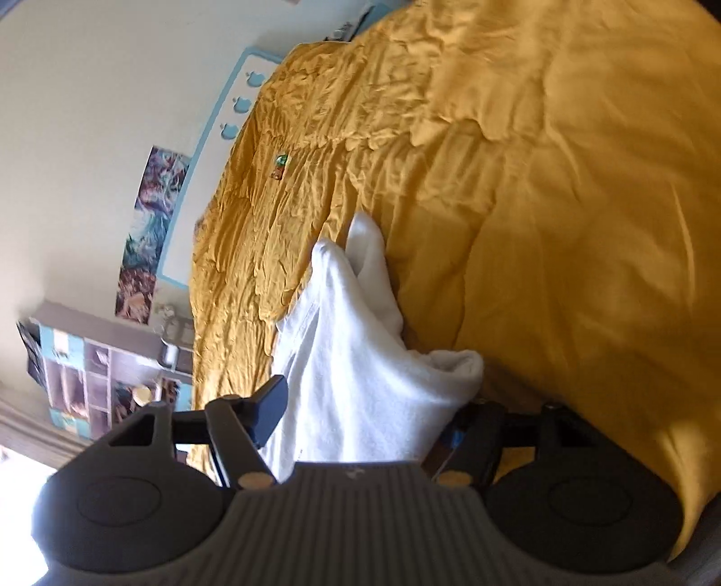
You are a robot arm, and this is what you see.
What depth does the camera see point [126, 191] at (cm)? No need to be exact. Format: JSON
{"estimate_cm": 164}
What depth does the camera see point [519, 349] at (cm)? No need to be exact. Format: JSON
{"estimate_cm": 11}
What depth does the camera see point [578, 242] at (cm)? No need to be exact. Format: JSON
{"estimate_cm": 9}
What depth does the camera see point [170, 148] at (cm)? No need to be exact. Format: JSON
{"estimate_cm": 162}
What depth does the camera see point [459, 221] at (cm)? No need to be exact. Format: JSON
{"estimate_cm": 17}
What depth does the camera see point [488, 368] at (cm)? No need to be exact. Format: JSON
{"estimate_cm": 13}
